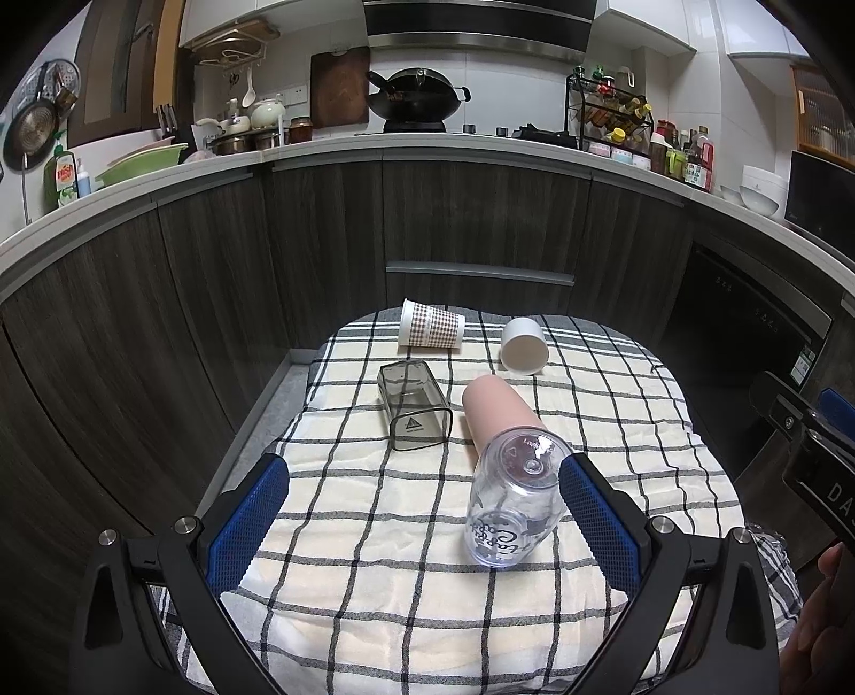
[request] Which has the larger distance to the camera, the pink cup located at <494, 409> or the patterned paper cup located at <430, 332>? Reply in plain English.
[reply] Of the pink cup located at <494, 409> and the patterned paper cup located at <430, 332>, the camera is farther from the patterned paper cup.
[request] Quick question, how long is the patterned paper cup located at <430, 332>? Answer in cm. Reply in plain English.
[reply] The physical length of the patterned paper cup located at <430, 332> comes to roughly 9 cm.
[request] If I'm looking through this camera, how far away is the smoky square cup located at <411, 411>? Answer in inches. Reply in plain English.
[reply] The camera sees the smoky square cup located at <411, 411> at a depth of 12 in.
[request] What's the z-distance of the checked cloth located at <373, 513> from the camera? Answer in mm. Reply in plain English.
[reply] The range from the camera to the checked cloth located at <373, 513> is 284 mm.
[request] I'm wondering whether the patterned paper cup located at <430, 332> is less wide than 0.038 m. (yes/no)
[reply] no
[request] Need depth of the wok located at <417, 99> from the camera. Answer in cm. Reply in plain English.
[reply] The wok located at <417, 99> is at a depth of 79 cm.
